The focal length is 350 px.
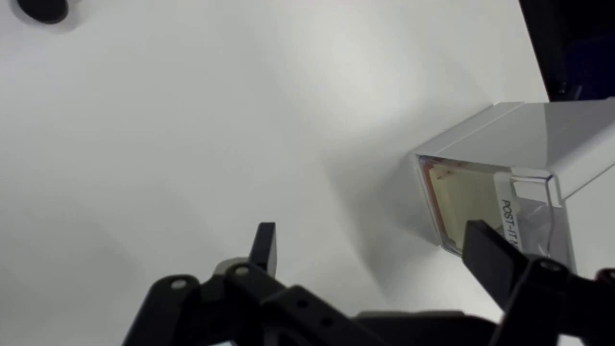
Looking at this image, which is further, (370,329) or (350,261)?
(350,261)

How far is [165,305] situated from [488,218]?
305mm

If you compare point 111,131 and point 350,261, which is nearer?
point 111,131

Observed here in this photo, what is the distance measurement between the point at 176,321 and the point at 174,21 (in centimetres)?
21.3

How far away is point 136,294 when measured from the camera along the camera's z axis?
10.30 inches

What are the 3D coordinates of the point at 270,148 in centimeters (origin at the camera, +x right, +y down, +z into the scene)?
(-3.1, -2.1, 28.0)

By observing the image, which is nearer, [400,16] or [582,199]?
[582,199]

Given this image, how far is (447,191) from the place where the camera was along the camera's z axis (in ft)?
1.040

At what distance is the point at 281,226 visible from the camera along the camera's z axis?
0.295m

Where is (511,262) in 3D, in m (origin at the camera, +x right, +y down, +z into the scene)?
(0.072, 0.031, 0.126)

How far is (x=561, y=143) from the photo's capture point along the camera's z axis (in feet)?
0.773

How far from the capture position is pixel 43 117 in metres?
0.218

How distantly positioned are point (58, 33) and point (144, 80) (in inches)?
2.06

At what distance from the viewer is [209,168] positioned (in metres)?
0.263

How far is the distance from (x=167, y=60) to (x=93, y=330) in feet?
0.654

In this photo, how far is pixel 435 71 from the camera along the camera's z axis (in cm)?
32.9

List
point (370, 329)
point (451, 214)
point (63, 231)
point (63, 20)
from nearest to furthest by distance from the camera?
1. point (370, 329)
2. point (63, 20)
3. point (63, 231)
4. point (451, 214)

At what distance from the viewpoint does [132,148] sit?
9.46 inches

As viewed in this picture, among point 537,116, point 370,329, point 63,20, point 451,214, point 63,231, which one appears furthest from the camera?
point 451,214

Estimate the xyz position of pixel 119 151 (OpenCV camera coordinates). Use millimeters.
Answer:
(-129, -16, 238)

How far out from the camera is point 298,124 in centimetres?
28.5

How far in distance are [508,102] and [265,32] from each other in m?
0.255

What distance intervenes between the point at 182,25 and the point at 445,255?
32.8 cm
